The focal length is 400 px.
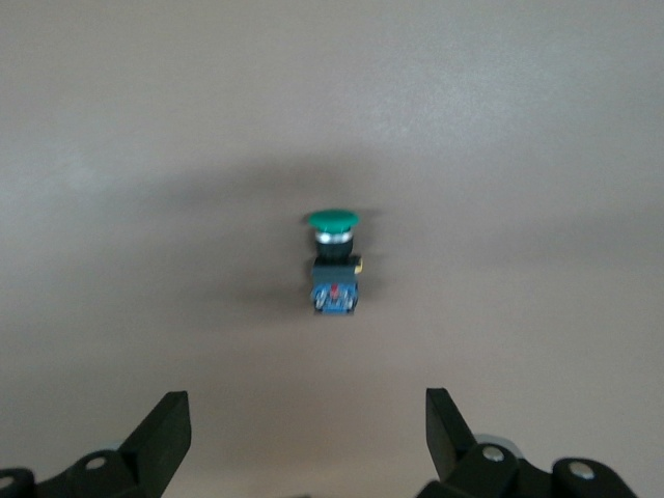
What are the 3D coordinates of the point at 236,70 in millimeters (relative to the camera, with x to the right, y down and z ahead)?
(-73, -134, 296)

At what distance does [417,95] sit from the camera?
0.293 meters

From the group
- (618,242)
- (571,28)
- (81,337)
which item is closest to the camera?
(571,28)

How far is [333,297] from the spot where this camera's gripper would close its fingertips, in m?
0.152

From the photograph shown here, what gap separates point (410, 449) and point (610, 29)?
37.7 cm

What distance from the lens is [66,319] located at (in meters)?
0.366

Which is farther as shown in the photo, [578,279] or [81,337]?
[81,337]

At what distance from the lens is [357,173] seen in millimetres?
313

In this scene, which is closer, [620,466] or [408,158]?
[408,158]

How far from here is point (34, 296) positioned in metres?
0.361

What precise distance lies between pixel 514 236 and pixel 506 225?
0.011 meters

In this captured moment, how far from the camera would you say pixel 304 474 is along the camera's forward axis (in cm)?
39.7

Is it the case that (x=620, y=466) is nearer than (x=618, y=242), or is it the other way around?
(x=618, y=242)

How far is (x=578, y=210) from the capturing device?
30.9cm

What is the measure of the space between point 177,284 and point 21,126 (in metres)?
0.175

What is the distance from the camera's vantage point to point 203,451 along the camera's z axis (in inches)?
15.63

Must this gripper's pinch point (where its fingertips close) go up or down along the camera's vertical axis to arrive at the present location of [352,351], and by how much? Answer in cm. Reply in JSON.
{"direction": "down", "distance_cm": 2.9}

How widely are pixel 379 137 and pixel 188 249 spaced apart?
18.2 cm

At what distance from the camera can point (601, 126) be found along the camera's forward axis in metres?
0.291

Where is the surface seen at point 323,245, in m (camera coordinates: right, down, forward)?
(-0.009, -0.004, 0.309)

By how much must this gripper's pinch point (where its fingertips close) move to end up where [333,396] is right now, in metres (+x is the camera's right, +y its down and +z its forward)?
(0.010, 0.075, 0.206)

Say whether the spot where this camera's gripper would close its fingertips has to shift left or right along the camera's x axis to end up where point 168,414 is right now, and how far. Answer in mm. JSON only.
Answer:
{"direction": "left", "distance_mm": 44}

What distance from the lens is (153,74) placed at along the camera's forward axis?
301 millimetres

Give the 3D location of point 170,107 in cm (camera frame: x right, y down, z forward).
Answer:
(-12.6, -11.0, 30.7)

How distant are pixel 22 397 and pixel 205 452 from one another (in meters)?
0.189

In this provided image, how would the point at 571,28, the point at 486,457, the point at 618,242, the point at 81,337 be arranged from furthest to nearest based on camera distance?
the point at 81,337
the point at 618,242
the point at 571,28
the point at 486,457

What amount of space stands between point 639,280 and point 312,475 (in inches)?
13.49
